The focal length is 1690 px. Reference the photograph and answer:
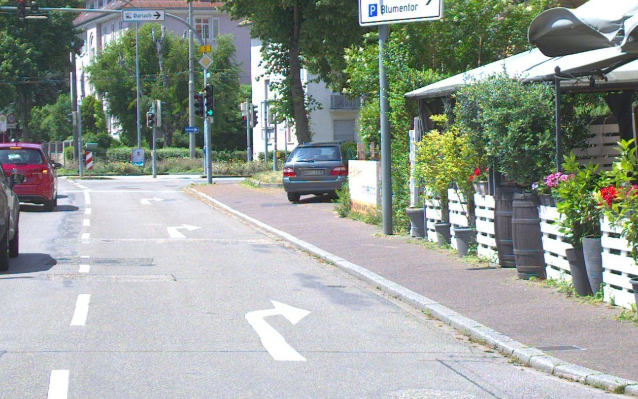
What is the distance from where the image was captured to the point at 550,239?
1812cm

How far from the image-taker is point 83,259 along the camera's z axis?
74.0 feet

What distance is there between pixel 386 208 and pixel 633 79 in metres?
10.5

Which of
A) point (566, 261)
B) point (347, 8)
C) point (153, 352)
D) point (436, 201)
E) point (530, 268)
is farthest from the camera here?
point (347, 8)

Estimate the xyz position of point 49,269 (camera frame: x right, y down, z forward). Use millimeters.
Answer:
(-3256, 838, 20435)

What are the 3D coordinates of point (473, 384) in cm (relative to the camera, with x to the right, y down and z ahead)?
(102, 122, 1118)

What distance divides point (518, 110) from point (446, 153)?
5464 mm

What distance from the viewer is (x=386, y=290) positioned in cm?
1875

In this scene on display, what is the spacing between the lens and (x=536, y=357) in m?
12.7

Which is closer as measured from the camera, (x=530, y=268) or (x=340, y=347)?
(x=340, y=347)

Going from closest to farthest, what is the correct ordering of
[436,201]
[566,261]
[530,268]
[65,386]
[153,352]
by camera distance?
[65,386] < [153,352] < [566,261] < [530,268] < [436,201]

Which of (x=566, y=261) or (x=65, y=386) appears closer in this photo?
(x=65, y=386)

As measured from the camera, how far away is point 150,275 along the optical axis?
20161 millimetres

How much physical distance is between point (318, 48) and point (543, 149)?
36184 mm

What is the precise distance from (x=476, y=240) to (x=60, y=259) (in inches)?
217

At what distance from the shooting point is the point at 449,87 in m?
24.8

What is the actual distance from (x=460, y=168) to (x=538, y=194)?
356cm

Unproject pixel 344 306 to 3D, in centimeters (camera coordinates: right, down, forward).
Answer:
(25, 104, 1661)

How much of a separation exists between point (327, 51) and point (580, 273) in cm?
3828

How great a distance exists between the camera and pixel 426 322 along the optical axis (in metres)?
15.3

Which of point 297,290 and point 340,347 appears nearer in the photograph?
point 340,347

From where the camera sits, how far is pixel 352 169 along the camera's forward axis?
41192 millimetres

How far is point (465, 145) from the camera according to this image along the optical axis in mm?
21709
